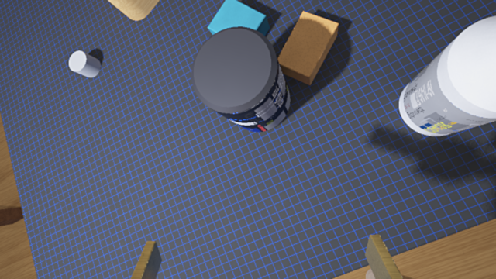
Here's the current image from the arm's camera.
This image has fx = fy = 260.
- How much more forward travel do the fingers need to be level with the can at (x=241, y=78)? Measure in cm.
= 12.4
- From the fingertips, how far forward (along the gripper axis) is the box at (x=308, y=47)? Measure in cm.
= 21.4
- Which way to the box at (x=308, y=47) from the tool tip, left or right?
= right
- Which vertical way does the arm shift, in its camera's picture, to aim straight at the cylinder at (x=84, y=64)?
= up
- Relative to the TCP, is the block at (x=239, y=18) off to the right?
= no
